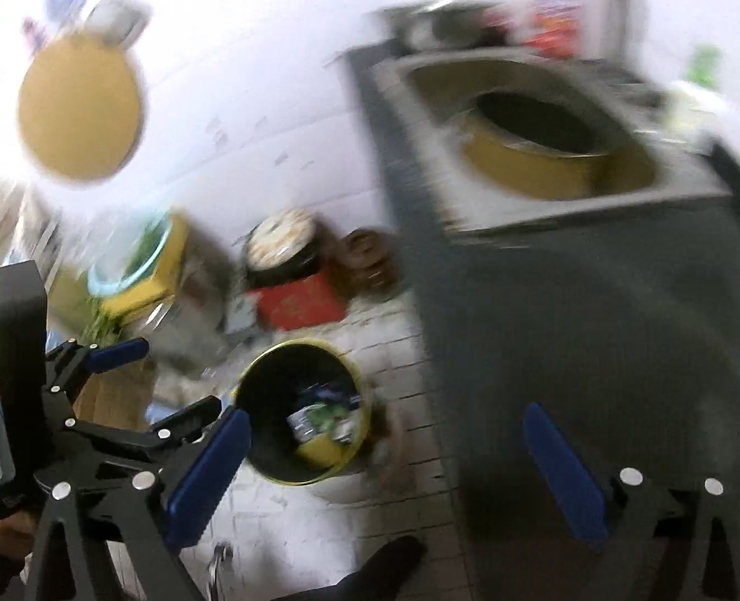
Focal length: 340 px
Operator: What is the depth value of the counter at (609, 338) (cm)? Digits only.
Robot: 21.1
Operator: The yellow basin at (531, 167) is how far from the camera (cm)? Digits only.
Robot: 37.3
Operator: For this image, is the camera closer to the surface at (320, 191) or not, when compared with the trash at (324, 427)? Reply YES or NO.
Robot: NO
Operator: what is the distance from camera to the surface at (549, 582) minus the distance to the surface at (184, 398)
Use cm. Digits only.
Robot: -100.9
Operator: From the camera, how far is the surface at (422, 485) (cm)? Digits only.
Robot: 83.4
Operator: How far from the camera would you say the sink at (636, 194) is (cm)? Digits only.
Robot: 26.4
